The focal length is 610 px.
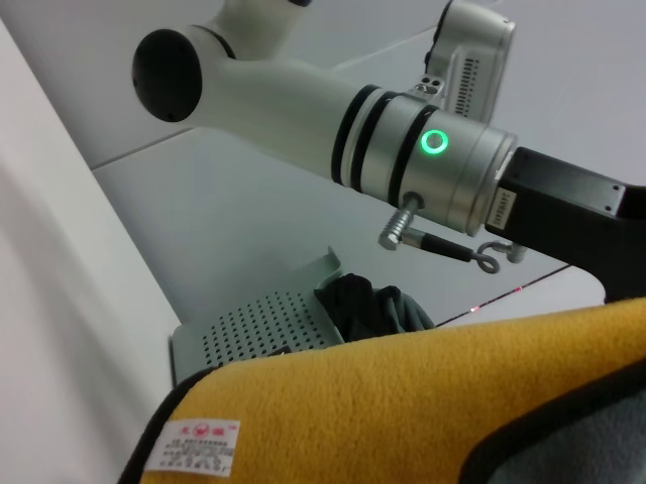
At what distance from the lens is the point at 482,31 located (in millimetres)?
312

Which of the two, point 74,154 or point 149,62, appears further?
point 74,154

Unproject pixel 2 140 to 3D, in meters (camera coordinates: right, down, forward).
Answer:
(-0.225, -0.071, 0.425)

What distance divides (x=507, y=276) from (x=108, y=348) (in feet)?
1.878

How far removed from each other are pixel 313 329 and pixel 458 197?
316 millimetres

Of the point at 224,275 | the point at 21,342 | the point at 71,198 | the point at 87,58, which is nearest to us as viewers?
the point at 21,342

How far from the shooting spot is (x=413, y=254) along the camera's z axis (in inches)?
31.51

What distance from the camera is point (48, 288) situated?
15.48 inches

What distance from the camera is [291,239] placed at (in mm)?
748

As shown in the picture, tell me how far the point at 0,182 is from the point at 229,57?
0.176 meters

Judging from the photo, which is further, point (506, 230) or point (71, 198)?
point (71, 198)

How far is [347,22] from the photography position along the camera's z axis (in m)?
0.650

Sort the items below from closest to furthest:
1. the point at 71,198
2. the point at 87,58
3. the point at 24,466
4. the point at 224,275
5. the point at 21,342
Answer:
the point at 24,466 < the point at 21,342 < the point at 71,198 < the point at 87,58 < the point at 224,275

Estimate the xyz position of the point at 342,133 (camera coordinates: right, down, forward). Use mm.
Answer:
(6, -54, 297)

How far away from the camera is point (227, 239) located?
729mm

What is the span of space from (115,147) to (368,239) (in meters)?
0.317

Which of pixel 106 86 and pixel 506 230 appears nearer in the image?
pixel 506 230

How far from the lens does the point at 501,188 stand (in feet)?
0.885

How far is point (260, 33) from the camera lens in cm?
33.1

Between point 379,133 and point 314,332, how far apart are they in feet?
1.011

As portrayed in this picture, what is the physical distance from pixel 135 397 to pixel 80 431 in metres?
0.117

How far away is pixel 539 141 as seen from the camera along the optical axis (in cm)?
76.7

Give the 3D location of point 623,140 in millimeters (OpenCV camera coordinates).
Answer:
(379, -133, 797)
